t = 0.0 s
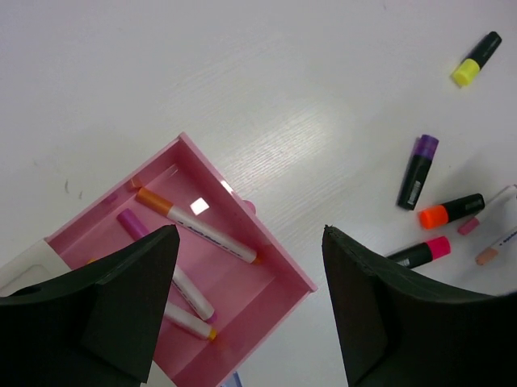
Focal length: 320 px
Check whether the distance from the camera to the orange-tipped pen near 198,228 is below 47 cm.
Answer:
Yes
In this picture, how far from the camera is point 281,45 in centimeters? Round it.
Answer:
40
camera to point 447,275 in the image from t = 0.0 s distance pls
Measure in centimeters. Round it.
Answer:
44
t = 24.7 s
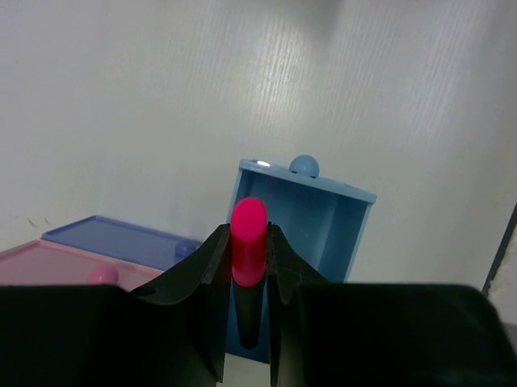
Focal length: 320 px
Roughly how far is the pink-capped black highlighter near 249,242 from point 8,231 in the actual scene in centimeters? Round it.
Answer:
35
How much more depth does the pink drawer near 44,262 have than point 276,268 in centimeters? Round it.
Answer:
13
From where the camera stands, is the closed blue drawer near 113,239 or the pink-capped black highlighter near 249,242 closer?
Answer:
pink-capped black highlighter
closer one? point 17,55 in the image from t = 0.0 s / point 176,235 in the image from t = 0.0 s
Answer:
point 176,235 in the image from t = 0.0 s
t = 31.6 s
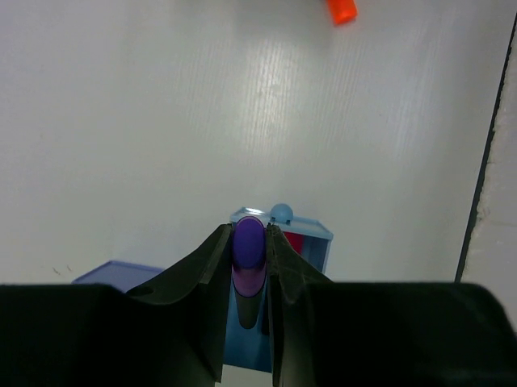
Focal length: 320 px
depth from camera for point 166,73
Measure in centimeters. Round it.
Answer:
37
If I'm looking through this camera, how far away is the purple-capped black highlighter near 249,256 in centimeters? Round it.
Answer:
12
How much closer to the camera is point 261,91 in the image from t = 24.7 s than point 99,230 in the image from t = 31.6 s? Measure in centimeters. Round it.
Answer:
8
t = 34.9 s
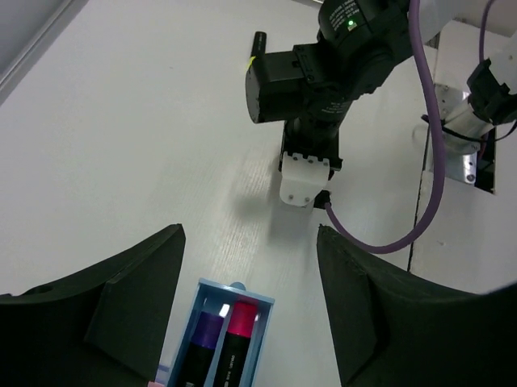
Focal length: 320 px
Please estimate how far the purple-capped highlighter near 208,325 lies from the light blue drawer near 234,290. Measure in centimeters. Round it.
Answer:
7
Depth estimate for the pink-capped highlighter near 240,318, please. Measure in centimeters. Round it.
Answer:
33
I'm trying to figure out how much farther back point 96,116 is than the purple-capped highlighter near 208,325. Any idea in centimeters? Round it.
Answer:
19
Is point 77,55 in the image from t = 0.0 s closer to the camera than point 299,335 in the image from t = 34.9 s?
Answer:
Yes
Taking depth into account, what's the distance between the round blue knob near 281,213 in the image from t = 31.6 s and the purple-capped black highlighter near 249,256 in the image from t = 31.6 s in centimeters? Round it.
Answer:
14
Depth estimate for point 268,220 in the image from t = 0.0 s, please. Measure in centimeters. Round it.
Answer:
38
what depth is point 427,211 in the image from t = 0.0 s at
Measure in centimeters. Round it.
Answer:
43
